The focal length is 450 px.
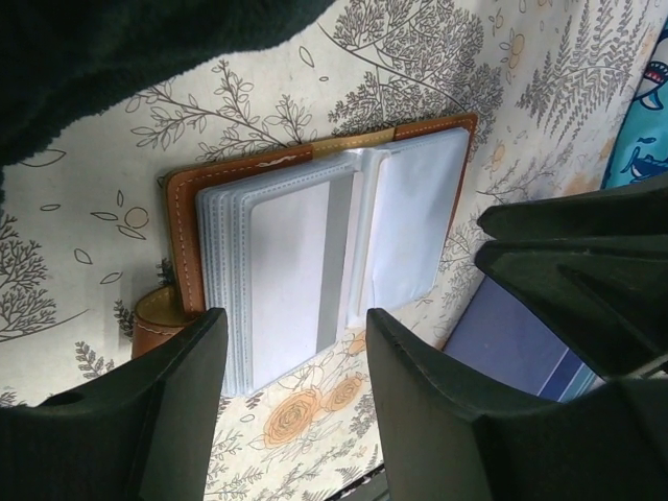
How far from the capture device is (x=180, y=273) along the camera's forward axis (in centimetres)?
14.8

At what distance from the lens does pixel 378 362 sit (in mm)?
127

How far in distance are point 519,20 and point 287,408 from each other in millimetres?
229

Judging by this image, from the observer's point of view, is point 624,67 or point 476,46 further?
point 624,67

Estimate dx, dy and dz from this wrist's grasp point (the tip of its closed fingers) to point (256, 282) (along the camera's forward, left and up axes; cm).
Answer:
(0.9, 1.6, 0.9)

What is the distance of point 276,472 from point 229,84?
225 millimetres

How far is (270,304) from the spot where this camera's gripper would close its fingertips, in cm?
2.3

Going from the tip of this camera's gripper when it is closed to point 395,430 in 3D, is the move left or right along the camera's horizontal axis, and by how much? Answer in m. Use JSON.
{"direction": "right", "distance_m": 0.026}

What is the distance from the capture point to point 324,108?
0.541 feet

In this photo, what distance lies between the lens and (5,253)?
11.3cm

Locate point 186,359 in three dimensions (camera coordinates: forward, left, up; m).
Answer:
(0.094, 0.032, -0.023)

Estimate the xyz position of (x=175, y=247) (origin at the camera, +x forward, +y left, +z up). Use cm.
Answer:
(14.3, 5.2, 0.1)

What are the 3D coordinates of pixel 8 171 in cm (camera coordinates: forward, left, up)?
(10.6, 8.1, 2.0)

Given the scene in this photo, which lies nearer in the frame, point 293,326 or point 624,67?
point 293,326

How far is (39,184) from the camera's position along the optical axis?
0.112m

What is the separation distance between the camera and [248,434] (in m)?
0.228

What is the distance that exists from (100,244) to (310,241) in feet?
0.238

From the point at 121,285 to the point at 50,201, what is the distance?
0.118 feet

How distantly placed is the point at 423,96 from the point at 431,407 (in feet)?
0.513

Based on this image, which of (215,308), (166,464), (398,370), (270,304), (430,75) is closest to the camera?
(166,464)

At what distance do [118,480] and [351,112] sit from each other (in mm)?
148

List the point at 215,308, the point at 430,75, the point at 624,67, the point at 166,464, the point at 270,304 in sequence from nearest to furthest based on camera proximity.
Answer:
the point at 166,464
the point at 215,308
the point at 270,304
the point at 430,75
the point at 624,67

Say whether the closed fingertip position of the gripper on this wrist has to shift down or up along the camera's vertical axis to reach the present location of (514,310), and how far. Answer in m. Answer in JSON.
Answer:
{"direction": "down", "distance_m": 0.022}

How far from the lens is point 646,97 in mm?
365

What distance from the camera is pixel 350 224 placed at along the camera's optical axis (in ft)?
0.603

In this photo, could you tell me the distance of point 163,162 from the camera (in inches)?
5.20

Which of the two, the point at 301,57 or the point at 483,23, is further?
the point at 483,23
